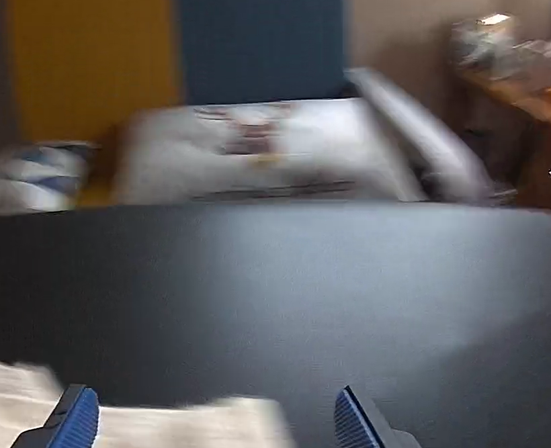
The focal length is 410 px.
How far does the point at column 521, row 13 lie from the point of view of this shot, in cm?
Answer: 107 cm from the camera.
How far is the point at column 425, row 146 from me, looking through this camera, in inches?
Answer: It's roughly 23 in from the lens.
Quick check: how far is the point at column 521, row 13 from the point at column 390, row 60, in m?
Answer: The distance is about 0.54 m.
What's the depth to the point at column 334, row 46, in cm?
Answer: It's 85 cm away.
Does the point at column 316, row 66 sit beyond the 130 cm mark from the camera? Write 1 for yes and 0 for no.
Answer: 0
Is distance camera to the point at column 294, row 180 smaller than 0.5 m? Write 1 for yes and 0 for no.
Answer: 0
